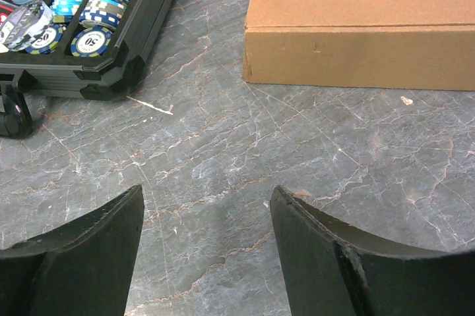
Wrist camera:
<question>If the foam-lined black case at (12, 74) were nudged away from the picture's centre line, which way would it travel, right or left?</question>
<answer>Left.</answer>
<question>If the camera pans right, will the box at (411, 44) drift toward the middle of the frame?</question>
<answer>Yes.</answer>
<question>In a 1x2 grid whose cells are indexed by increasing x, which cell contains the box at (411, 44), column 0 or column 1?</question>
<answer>Column 1.</answer>
